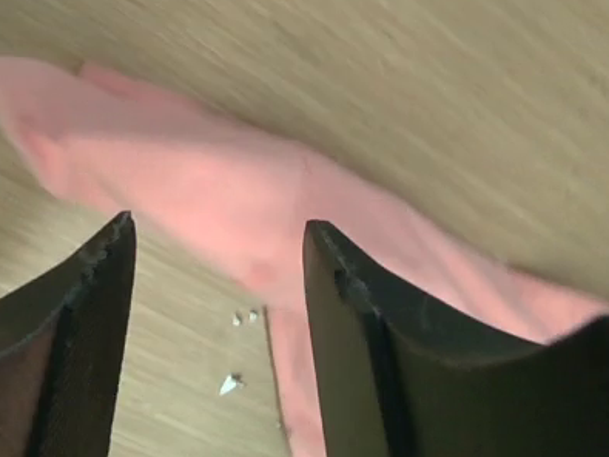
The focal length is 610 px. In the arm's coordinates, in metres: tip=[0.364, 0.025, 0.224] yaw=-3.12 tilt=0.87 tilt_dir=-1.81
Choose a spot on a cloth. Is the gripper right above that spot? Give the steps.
Cloth: pixel (114, 142)
Where the gripper would land: (121, 170)
Offset right in the picture ≈ -0.004 m
Offset up in the picture ≈ 0.016 m
Picture right, in the arm's axes = (cos(yaw), sin(yaw)) = (cos(-3.12), sin(-3.12)) = (-1.000, -0.022)
Picture up, in the arm's axes = (-sin(yaw), cos(yaw)) = (0.022, -1.000)
Move = offset right × picture right + offset up × picture up = -0.004 × (-1.000, -0.022) + 0.016 × (0.022, -1.000) = (0.004, -0.016) m
Target = tip + move = (0.364, 0.025) + (0.004, -0.016) = (0.368, 0.009) m
Distance to move = √(0.004² + (-0.016)²) = 0.016 m
Lined up (within 0.02 m)? 0.016 < 0.02, so yes
